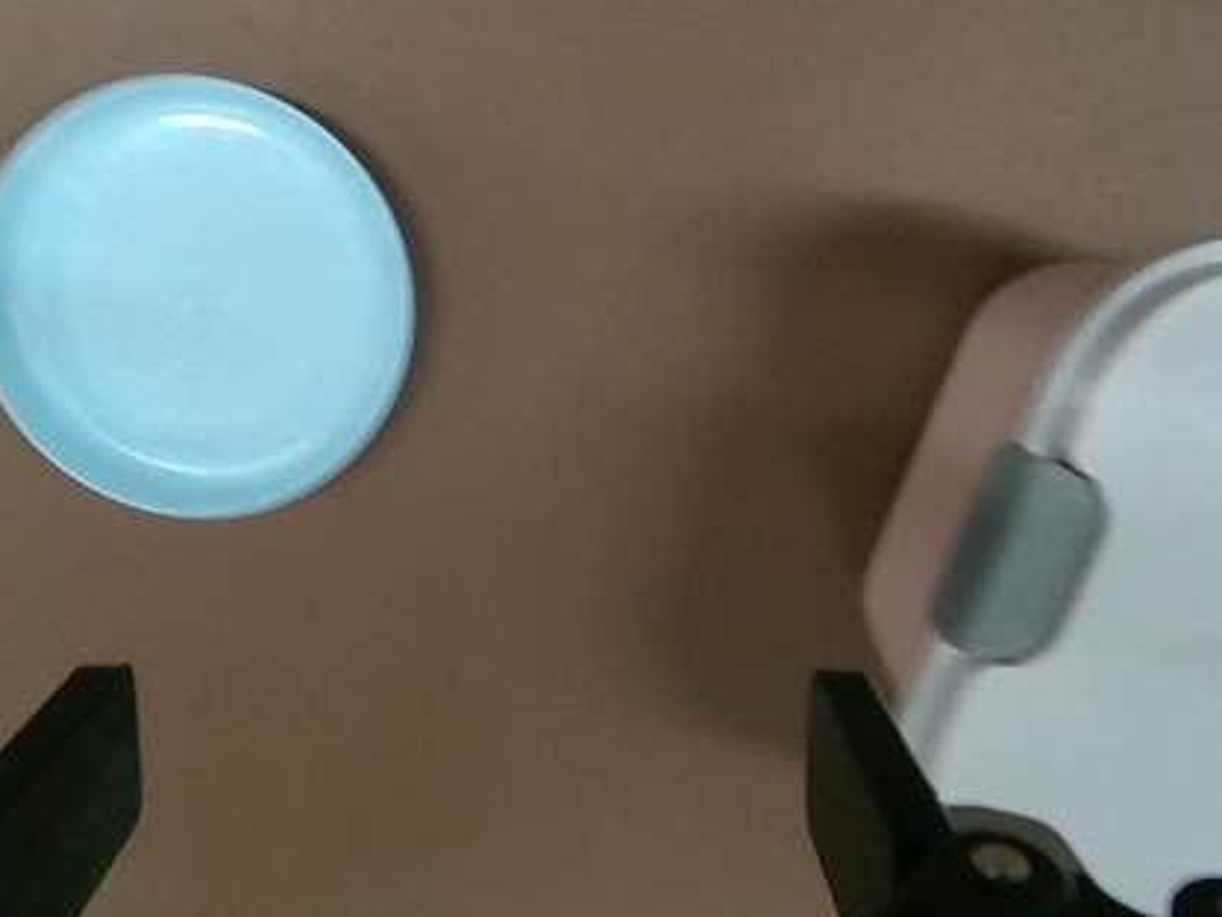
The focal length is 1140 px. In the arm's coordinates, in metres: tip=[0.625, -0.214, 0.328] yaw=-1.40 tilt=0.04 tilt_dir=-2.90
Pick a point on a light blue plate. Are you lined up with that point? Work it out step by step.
Light blue plate: pixel (186, 260)
Spot straight below the gripper: (518, 347)
Gap right in the image ≈ -0.140 m
Gap up in the image ≈ 0.041 m
Image right, in the arm's axes = (cos(yaw), sin(yaw)) = (cos(-1.40), sin(-1.40)) = (0.170, -0.985)
Image up, in the arm's axes = (-sin(yaw), cos(yaw)) = (0.985, 0.170)
Move = gap right · image right + gap up · image up = -0.140 · (0.170, -0.985) + 0.041 · (0.985, 0.170) = (0.017, 0.145) m
Target = tip + move = (0.625, -0.214) + (0.017, 0.145) = (0.642, -0.069) m
Distance to move = √(0.017² + 0.145²) = 0.146 m
Lined up (within 0.02 m)? 0.146 ≥ 0.02, so no
